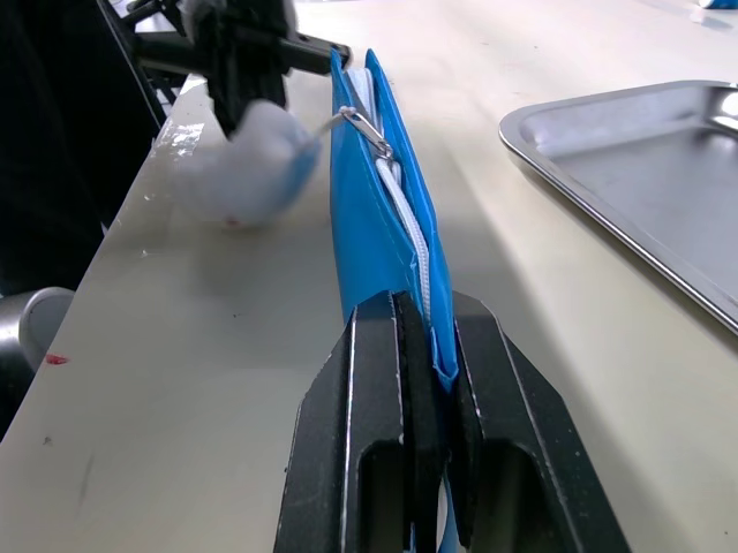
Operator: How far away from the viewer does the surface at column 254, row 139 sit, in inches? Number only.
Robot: 7.3
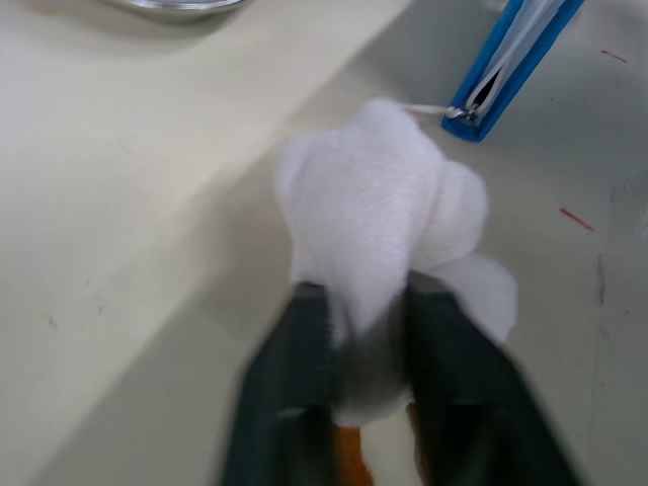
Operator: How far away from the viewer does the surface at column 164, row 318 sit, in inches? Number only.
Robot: 4.6
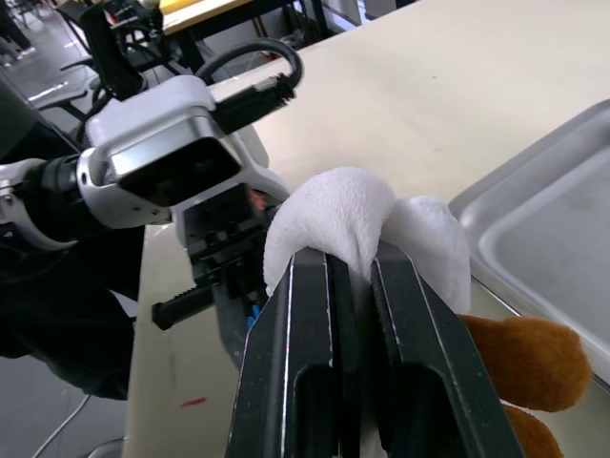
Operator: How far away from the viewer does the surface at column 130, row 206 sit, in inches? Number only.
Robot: 9.1
